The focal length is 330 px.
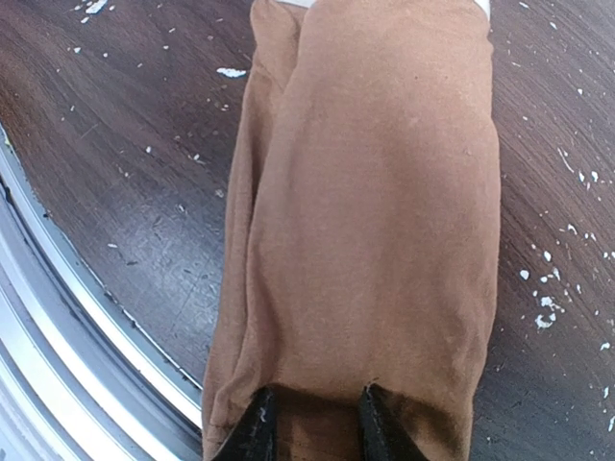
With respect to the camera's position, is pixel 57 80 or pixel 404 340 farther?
pixel 57 80

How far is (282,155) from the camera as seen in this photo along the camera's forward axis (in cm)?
9.4

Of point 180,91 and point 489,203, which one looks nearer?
point 489,203

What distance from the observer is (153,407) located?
10.3cm

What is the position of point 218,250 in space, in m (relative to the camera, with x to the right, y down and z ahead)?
(-0.031, 0.007, 0.105)

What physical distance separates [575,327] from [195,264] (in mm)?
148

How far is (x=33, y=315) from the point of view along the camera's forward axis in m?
0.104

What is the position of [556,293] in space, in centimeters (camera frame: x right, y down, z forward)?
(9.4, 2.5, 10.0)

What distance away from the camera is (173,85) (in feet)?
0.368

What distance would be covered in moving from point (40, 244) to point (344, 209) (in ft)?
0.430

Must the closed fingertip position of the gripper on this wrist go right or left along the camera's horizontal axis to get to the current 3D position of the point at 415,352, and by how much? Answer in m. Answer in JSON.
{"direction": "right", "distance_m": 0.028}

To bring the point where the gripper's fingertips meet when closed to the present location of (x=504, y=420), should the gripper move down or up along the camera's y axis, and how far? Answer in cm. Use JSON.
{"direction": "down", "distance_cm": 1.9}

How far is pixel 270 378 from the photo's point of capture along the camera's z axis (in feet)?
0.295

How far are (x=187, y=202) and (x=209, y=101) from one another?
0.039 m

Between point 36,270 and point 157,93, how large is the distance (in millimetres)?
94

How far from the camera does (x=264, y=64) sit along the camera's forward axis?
104 millimetres

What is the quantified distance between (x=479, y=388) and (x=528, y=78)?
127mm

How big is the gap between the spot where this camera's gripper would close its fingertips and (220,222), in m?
0.066

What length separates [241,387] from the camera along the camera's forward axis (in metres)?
0.089

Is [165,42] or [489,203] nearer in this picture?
[489,203]

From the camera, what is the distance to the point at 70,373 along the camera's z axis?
0.101 m

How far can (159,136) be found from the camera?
0.110 metres

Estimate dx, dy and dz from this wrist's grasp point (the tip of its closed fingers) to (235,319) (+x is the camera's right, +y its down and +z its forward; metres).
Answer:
(-0.024, -0.027, 0.002)

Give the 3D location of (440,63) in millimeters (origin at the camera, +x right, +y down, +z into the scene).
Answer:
(42, -54, 93)

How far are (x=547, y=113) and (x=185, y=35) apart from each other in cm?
15.7
